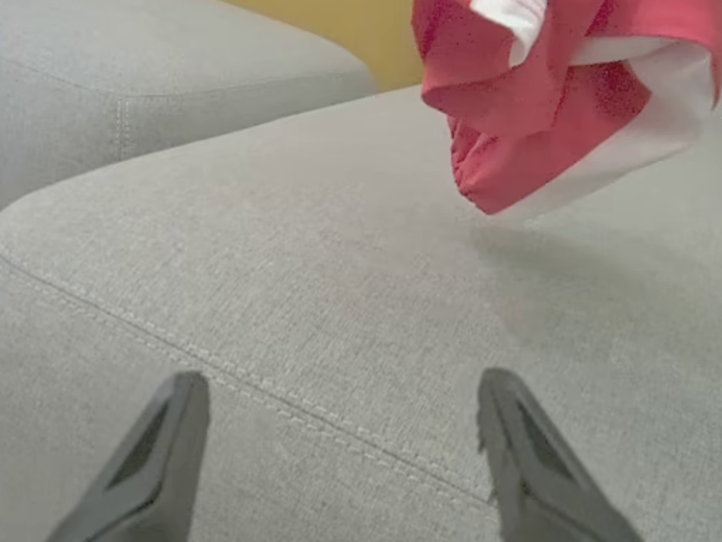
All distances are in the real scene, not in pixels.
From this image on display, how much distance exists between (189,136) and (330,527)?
0.524 metres

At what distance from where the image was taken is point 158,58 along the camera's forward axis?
737mm

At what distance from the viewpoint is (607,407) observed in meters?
0.307

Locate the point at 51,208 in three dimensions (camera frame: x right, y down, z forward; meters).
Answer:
(-0.178, -0.036, 0.399)

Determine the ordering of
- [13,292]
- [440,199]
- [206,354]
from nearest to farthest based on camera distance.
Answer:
1. [206,354]
2. [13,292]
3. [440,199]

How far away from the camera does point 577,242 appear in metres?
0.452

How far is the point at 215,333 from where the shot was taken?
32.2 cm

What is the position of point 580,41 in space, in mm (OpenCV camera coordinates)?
(90, -94, 288)

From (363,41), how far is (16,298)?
85.5 centimetres

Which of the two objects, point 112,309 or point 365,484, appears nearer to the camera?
point 365,484

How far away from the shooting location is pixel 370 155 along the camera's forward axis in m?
0.525

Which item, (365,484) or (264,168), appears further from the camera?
(264,168)

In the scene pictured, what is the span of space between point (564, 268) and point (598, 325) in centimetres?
6.1

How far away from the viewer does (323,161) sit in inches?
19.51

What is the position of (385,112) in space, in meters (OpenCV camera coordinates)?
(0.024, -0.157, 0.693)

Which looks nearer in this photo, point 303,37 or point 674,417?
point 674,417

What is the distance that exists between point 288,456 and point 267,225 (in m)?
0.146

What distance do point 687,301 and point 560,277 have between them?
0.081 metres

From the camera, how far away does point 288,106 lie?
0.850 metres

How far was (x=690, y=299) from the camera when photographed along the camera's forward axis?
409 millimetres

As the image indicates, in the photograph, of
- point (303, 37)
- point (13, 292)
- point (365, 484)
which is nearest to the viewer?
point (365, 484)

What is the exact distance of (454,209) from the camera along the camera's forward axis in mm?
454

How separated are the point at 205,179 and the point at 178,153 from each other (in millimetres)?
68
